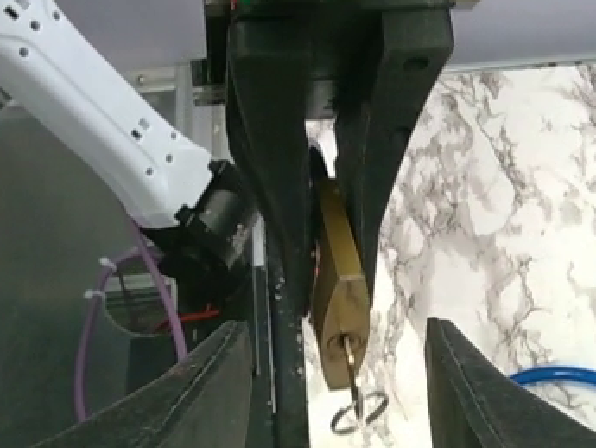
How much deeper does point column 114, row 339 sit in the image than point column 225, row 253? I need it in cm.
about 9.3 cm

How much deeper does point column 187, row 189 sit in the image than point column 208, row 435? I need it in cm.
about 41.6 cm

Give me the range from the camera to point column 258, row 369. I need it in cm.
about 60.0 cm

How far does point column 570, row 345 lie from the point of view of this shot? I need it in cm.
about 58.0 cm

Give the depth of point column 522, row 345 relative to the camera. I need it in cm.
about 58.4 cm

